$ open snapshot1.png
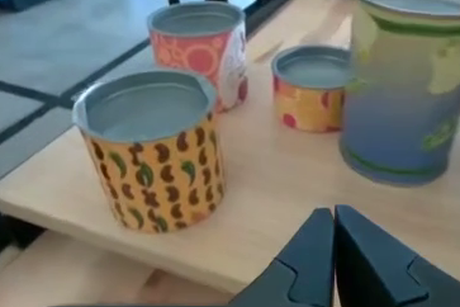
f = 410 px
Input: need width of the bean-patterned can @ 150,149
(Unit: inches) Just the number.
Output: 2.3
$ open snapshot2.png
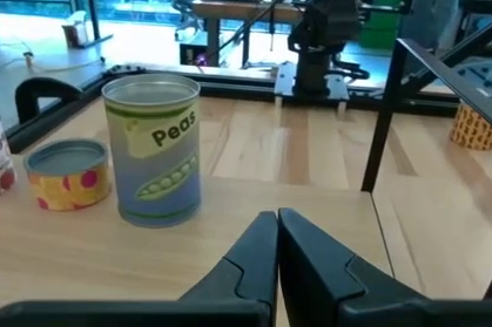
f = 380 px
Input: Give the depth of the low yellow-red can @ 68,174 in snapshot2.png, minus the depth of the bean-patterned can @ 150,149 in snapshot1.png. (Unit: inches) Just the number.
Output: 4.4
